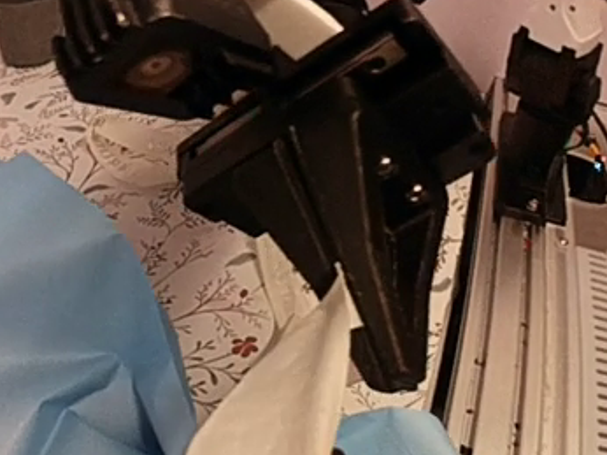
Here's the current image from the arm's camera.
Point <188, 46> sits 5 in from the camera.
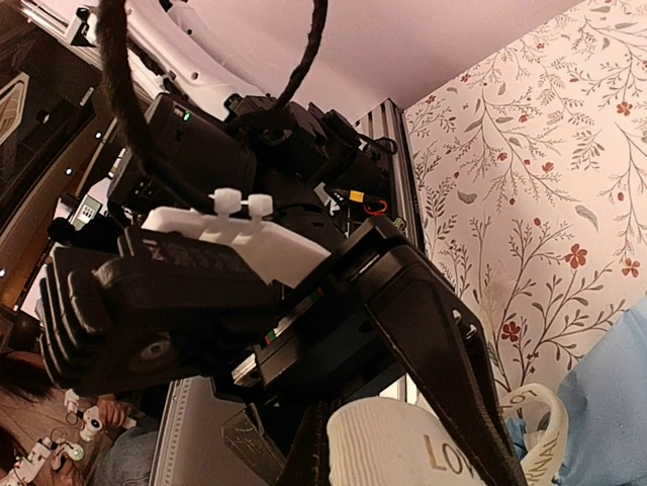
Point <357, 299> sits 4 in from the camera.
